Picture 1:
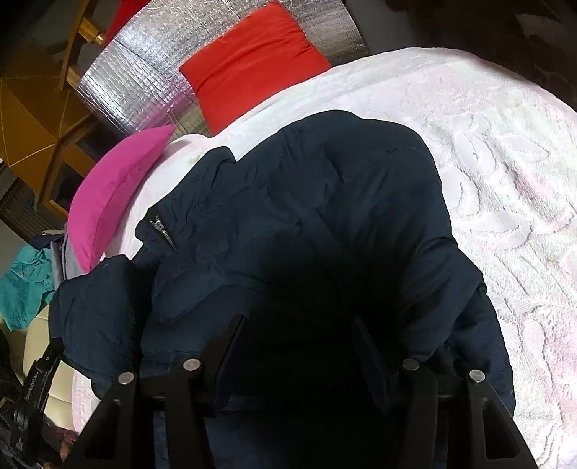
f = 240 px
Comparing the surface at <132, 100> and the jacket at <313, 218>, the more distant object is the surface at <132, 100>.
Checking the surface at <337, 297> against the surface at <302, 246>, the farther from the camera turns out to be the surface at <302, 246>.
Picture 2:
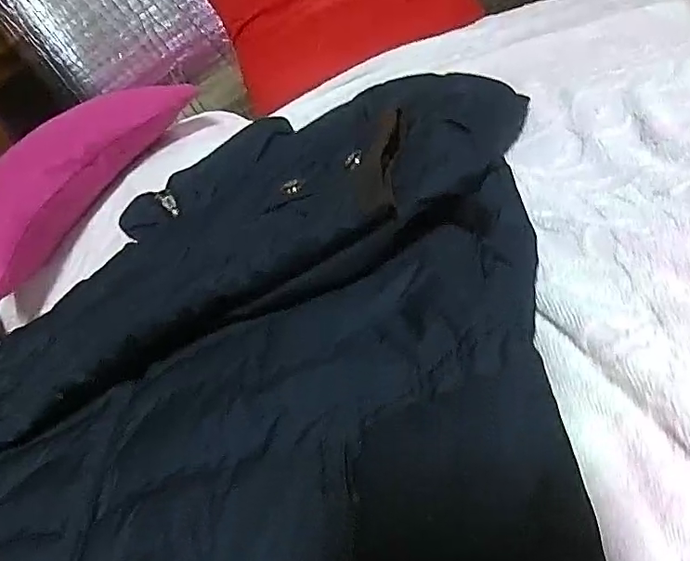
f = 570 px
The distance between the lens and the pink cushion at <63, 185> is 67 centimeters.
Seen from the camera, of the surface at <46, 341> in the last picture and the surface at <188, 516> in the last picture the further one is the surface at <46, 341> in the last picture.
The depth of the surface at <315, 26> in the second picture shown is 86 centimeters.
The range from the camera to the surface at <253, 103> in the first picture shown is 55 centimeters.
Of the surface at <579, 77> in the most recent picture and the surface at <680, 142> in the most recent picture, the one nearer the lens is the surface at <680, 142> in the most recent picture.
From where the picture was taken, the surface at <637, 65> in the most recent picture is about 37 centimeters away.
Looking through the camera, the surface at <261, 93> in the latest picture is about 88 centimeters away.
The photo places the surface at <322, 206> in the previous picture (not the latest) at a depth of 15 centimeters.
